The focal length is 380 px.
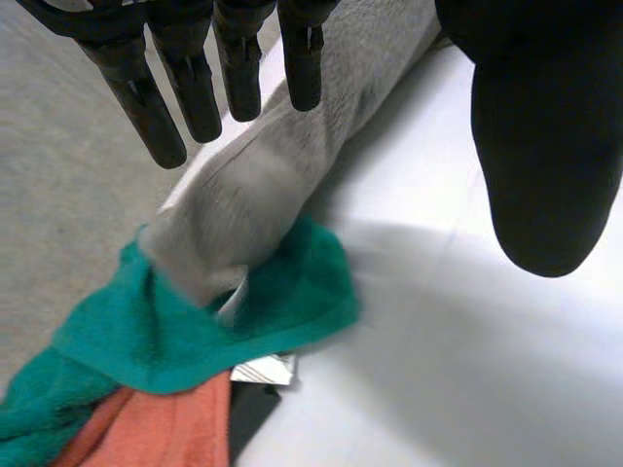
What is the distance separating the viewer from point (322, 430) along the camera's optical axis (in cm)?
19.5

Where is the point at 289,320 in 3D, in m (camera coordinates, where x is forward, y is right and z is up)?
(0.245, -0.015, -0.054)

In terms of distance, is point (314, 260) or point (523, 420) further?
point (314, 260)

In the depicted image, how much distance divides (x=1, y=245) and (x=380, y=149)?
0.536m

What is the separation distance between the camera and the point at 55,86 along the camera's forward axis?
1.760ft

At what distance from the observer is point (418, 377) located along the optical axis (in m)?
0.179

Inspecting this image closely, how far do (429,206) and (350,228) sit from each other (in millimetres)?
56

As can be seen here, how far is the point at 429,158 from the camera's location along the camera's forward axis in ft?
0.846

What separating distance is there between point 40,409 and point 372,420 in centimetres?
23.8

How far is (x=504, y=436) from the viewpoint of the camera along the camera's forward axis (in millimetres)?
145

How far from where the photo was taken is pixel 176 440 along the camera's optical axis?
0.242m

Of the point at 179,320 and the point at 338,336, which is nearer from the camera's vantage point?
the point at 338,336

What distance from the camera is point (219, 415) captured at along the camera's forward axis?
0.748 feet

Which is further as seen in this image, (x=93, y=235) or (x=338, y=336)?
(x=93, y=235)

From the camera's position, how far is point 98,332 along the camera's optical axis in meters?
0.312

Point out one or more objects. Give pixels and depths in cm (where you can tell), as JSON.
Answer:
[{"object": "green cloth", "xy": [196, 332], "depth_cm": 28.9}, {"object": "grey towel", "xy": [264, 186]}]

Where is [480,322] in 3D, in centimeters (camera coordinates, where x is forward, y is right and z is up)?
(17.6, 7.8, -4.0)

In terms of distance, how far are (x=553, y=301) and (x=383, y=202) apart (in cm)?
12.3
